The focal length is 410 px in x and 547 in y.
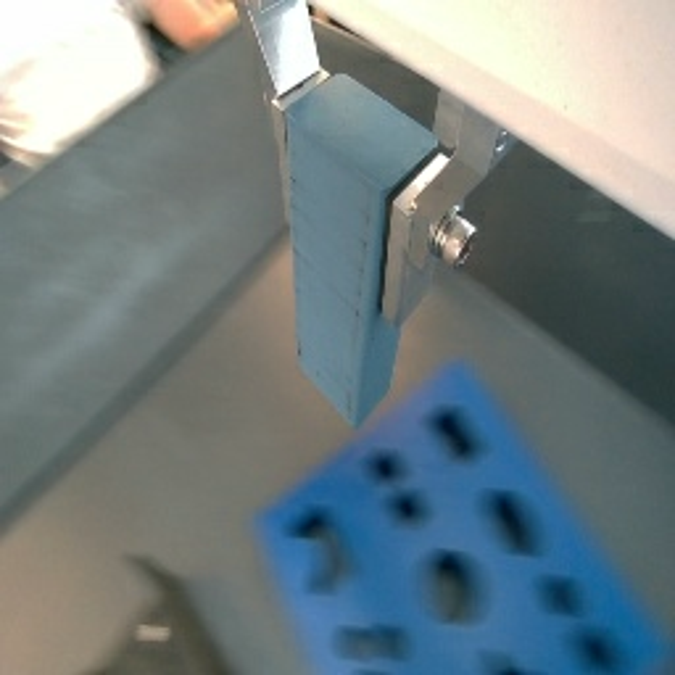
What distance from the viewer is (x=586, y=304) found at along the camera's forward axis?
1.370ft

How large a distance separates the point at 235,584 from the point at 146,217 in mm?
323

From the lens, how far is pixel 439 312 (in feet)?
1.620

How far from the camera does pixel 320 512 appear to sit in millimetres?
362

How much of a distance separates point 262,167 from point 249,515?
337 millimetres

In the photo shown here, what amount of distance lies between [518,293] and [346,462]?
25.5cm

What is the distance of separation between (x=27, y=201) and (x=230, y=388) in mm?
252

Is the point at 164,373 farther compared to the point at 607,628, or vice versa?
the point at 164,373

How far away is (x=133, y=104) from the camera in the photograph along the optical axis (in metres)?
0.465

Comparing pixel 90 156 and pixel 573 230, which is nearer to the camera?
pixel 573 230

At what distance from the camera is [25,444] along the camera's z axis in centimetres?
44.2

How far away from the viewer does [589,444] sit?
410 mm

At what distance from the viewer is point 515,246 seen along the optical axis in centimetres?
44.9

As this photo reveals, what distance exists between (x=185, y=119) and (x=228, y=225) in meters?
0.106

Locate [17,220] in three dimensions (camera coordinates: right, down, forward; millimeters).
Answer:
(-318, -89, 415)

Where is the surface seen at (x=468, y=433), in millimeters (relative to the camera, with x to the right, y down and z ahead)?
(130, 68, 386)

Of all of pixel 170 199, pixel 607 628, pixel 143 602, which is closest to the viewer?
pixel 607 628

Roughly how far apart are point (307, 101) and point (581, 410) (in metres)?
0.423

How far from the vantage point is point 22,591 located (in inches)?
15.61

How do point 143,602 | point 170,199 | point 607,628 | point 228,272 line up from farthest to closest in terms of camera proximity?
point 228,272
point 170,199
point 143,602
point 607,628

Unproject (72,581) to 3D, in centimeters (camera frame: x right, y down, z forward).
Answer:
(-25.1, 17.9, 39.7)

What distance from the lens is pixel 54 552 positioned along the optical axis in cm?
41.0

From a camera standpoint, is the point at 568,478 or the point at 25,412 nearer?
the point at 568,478
